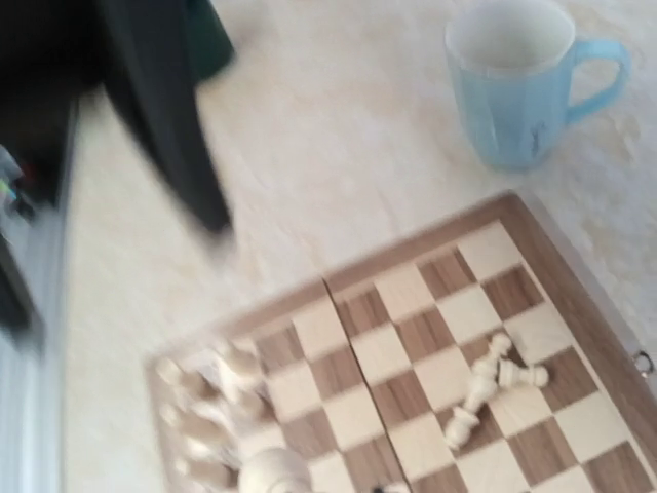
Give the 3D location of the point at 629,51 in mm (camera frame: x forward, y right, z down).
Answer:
(409, 272, -173)

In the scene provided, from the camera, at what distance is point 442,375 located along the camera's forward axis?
29.6 centimetres

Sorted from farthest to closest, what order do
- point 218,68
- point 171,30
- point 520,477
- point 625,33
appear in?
point 218,68 > point 625,33 > point 520,477 > point 171,30

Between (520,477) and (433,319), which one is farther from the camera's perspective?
(433,319)

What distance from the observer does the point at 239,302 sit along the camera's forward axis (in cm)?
39.2

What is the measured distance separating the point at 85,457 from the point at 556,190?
1.322 feet

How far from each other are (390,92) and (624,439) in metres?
0.341

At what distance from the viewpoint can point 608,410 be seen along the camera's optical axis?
0.849 ft

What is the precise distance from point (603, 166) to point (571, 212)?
0.161 ft

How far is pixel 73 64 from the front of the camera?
12.9cm

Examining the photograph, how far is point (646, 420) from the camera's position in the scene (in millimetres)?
250

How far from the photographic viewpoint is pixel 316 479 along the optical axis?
28.5 cm

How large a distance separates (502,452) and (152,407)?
22.6cm

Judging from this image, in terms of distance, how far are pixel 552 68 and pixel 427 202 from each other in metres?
0.140

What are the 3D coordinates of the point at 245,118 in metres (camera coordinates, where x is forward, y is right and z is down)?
(0.503, -0.076, -0.126)

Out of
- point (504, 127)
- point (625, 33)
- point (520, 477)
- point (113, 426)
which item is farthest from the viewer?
point (625, 33)

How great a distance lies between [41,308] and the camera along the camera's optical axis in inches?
17.70

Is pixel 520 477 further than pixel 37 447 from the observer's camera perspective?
No

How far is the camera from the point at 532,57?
13.83 inches

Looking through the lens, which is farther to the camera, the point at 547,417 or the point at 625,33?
the point at 625,33

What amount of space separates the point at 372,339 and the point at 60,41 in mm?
247

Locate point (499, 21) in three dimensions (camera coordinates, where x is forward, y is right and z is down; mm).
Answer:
(337, 122, -157)

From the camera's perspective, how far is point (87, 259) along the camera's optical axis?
1.530ft
